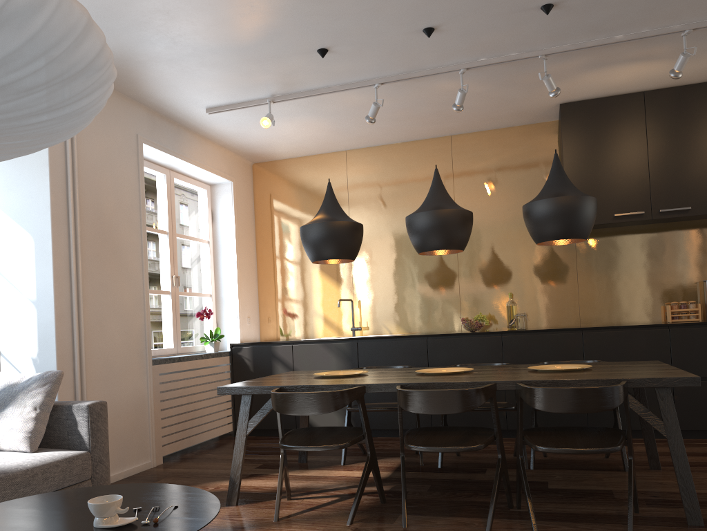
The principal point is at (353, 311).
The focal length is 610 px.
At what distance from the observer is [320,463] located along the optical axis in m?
4.47

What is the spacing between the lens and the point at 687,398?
4.65 meters

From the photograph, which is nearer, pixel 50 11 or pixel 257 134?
pixel 50 11

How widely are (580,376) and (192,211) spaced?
5297 centimetres

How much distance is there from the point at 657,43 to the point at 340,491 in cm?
362

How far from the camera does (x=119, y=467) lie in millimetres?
4283

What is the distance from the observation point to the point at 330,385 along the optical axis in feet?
10.9

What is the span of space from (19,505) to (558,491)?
270 centimetres

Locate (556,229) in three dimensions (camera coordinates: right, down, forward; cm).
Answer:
(112, -45, 338)

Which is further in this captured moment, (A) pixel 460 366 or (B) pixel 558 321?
(B) pixel 558 321

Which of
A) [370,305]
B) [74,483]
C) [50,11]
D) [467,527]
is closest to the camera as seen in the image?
[50,11]

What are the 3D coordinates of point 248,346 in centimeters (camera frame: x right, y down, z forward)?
(-99, 33, 579)

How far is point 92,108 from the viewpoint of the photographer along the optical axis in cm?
151

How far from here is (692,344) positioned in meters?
4.65

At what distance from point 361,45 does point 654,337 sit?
10.1 feet

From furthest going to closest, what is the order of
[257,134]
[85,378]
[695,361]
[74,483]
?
[257,134] → [695,361] → [85,378] → [74,483]

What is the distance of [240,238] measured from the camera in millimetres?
6207

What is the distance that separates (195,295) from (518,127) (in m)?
3.43

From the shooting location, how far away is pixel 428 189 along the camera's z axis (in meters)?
5.98

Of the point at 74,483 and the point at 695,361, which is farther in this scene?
the point at 695,361

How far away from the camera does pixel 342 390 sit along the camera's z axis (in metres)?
3.08

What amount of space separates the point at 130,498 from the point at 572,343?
12.7 ft

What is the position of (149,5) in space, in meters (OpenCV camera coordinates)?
(-1.11, -1.67, 3.32)
